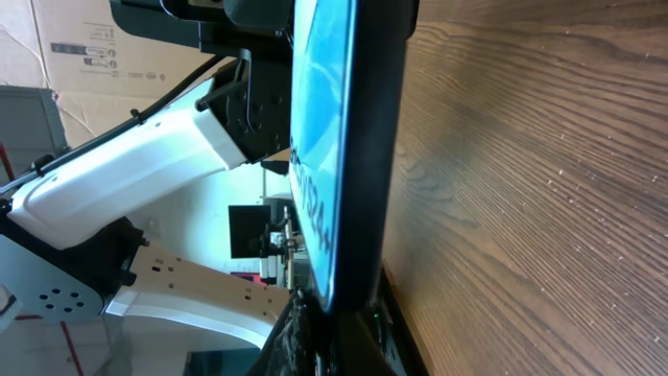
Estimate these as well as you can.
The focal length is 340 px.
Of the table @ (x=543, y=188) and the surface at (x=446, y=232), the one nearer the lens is the table @ (x=543, y=188).
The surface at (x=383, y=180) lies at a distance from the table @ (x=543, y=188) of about 21.7 centimetres.
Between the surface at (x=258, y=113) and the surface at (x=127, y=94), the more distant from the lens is the surface at (x=127, y=94).
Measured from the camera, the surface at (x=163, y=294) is 33.2 centimetres away.
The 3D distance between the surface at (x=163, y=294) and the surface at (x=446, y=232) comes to 29.4 centimetres.
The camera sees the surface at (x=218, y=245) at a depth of 398.9 centimetres.
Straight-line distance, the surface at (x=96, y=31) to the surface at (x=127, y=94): 14.5 centimetres.
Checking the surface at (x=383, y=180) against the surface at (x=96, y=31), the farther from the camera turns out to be the surface at (x=96, y=31).
